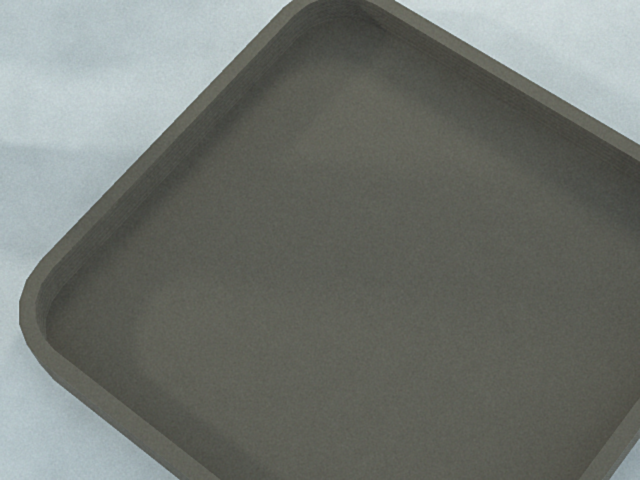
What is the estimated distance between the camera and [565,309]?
59.6 cm

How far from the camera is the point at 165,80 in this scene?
0.67 meters

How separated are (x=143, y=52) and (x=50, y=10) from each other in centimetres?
5.6

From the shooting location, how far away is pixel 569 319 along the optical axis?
1.947 feet

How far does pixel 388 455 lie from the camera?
1.878ft

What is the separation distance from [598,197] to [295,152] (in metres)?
0.14

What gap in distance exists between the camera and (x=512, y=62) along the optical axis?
65.9 cm

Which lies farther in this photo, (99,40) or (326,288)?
(99,40)

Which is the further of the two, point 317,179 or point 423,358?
point 317,179

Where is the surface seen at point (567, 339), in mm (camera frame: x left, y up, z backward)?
(-103, -42, -589)

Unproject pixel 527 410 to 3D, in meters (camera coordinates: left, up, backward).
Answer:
(-0.085, -0.070, -0.576)

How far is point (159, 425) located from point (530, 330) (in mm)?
160

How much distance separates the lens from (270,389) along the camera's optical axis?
0.59 meters

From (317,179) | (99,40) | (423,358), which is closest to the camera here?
(423,358)

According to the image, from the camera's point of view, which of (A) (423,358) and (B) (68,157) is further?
(B) (68,157)

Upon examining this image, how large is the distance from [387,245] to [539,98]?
0.09 metres

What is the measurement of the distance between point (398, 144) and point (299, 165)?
4.6 cm

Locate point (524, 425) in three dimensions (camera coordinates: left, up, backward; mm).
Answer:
(-83, -75, -573)

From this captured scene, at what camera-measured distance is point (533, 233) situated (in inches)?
24.15

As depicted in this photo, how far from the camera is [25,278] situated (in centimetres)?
62.8

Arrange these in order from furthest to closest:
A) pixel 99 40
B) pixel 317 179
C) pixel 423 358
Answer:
pixel 99 40 → pixel 317 179 → pixel 423 358

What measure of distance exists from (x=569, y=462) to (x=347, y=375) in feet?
0.32

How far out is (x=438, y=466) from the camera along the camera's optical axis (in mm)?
569
